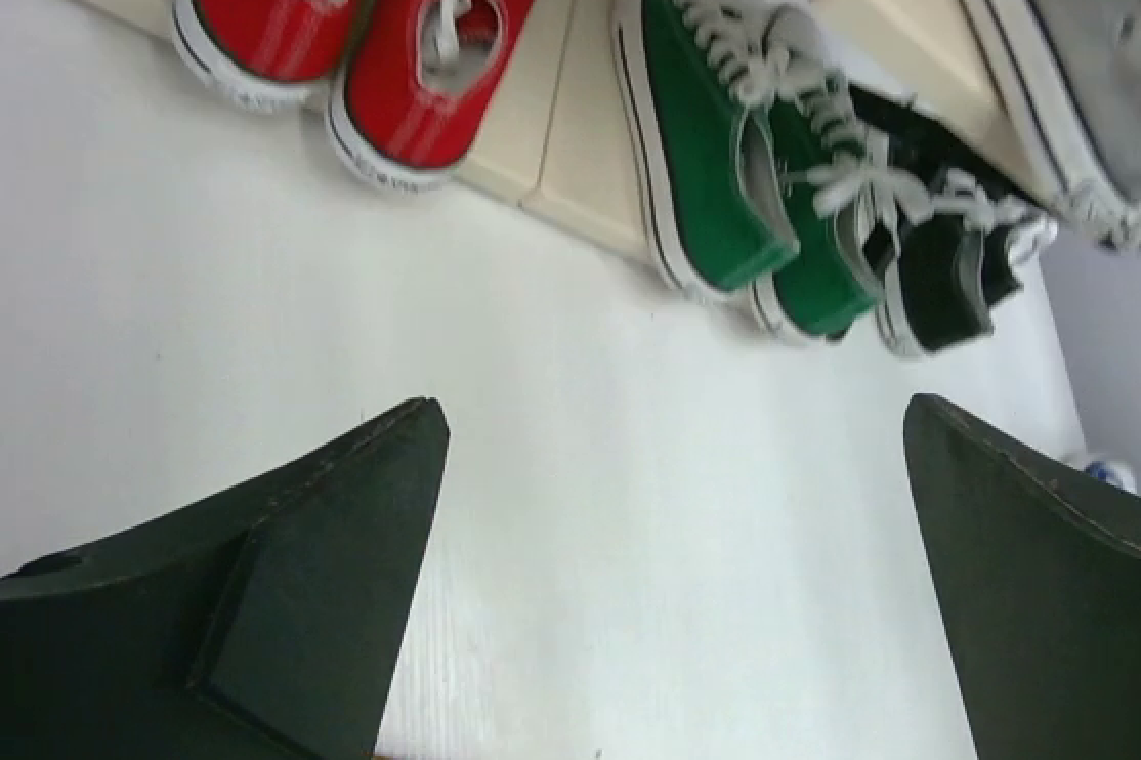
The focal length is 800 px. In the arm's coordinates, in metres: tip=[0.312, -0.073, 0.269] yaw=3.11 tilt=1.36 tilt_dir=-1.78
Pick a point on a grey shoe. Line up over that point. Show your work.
Grey shoe: at (1103, 5)
Spot straight below the gripper: (295, 561)
Error right in the image ~ 0.214 m
Error up in the image ~ 0.219 m
Image right, in the arm's axes = (cos(yaw), sin(yaw)) = (cos(3.11), sin(3.11)) = (-1.000, 0.032)
Image up, in the arm's axes = (-sin(yaw), cos(yaw)) = (-0.032, -1.000)
Move = error right * image right + error up * image up = 0.214 * (-1.000, 0.032) + 0.219 * (-0.032, -1.000) = (-0.221, -0.212) m
New position = tip + move = (0.312, -0.073) + (-0.221, -0.212) = (0.091, -0.285) m
Length of the move = sqrt((-0.221)**2 + (-0.212)**2) = 0.306 m
Lined up already (within 0.02 m)? 0.306 >= 0.02, so no
